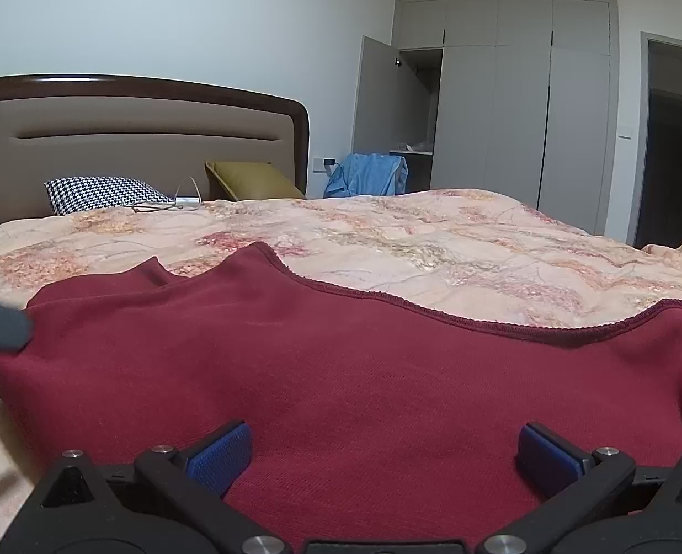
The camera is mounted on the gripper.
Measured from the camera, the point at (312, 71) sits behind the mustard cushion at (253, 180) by 0.73 m.
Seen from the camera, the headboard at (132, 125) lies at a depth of 1.51 m.
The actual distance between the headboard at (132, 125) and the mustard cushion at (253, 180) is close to 0.62 m.
